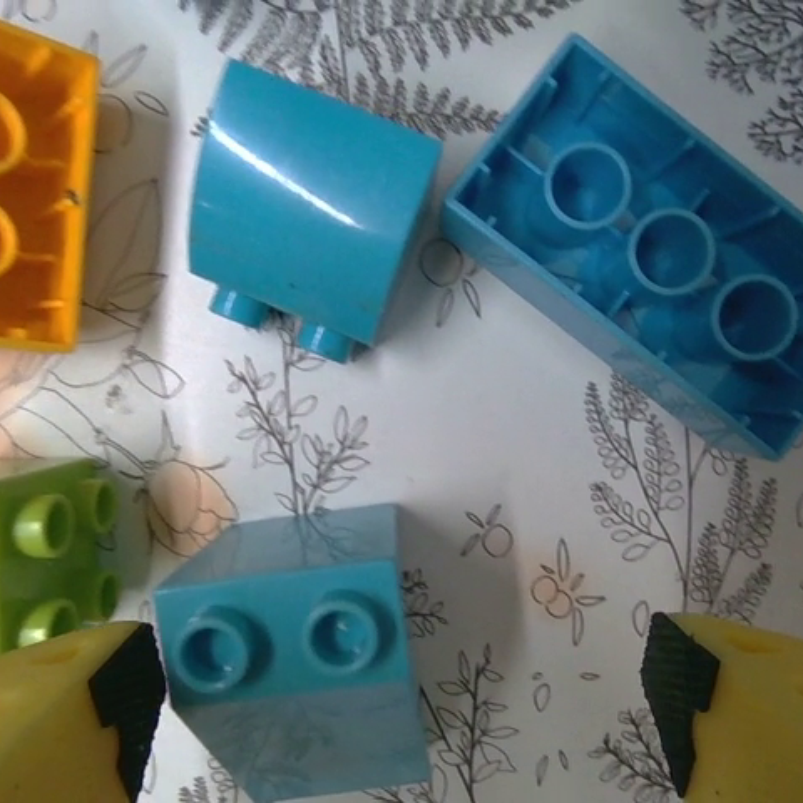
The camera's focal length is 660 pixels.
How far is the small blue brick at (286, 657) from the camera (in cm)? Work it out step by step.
Actual size ≈ 3.1 cm
Edges: (165, 673), (408, 642)
Apparent size = √((408 − 165)² + (673 − 642)²) = 245 px
Distance = focal length × actual size / apparent size = 660 × 3.1 / 245 = 8.4 cm
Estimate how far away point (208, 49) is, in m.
0.118
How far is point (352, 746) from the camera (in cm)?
9.7
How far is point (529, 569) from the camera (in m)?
0.121
